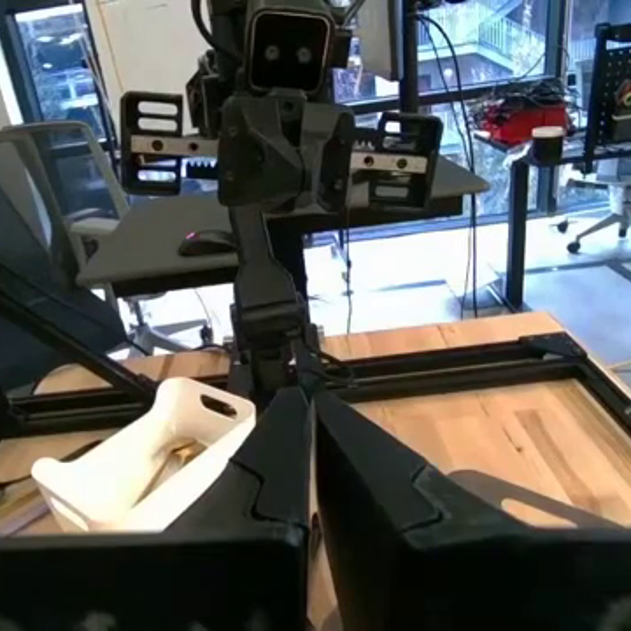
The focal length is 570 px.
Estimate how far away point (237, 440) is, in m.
0.556
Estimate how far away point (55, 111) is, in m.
3.370
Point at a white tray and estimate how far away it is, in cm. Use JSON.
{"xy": [142, 460], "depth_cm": 60.6}
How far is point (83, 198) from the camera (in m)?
2.148
